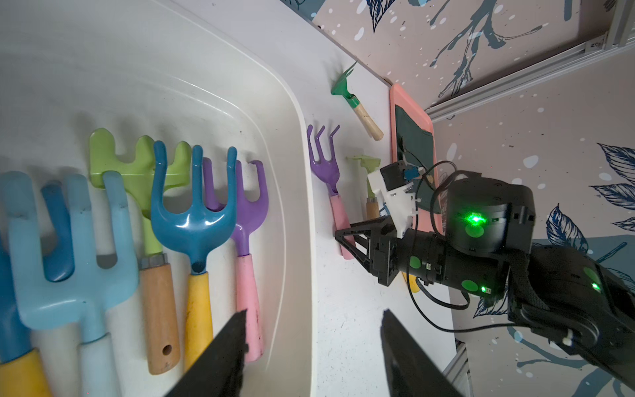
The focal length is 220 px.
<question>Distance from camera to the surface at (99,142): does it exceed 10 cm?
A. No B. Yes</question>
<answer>B</answer>
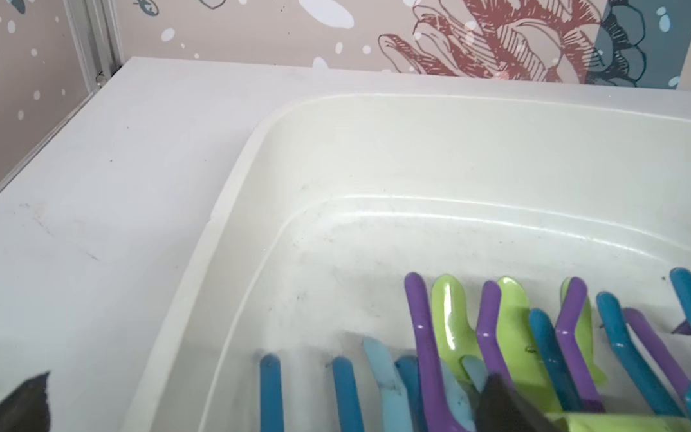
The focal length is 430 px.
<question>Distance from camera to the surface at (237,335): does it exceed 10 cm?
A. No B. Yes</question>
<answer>B</answer>
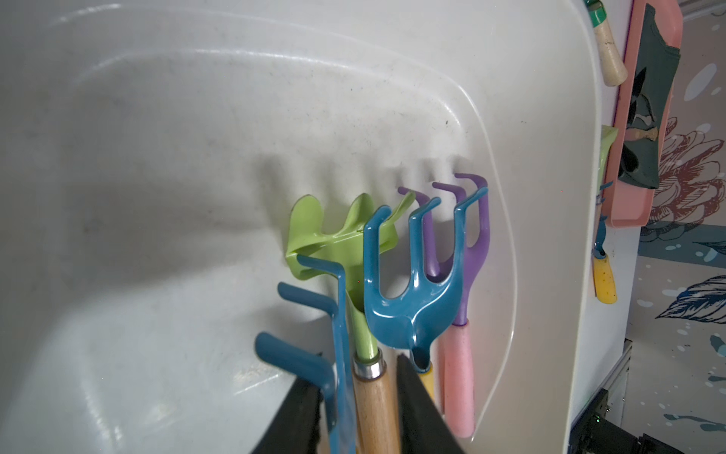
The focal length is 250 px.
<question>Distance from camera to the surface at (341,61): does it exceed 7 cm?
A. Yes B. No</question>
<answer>A</answer>
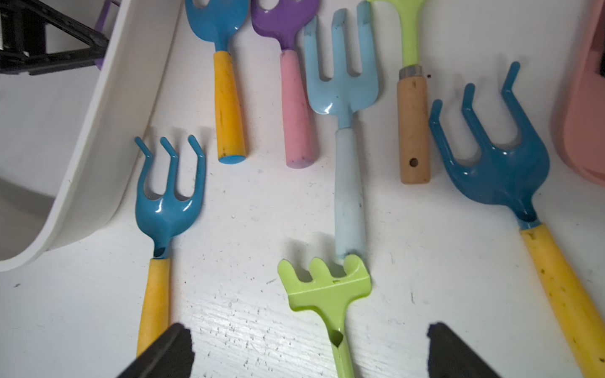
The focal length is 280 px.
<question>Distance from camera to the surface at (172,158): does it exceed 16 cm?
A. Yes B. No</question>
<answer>A</answer>
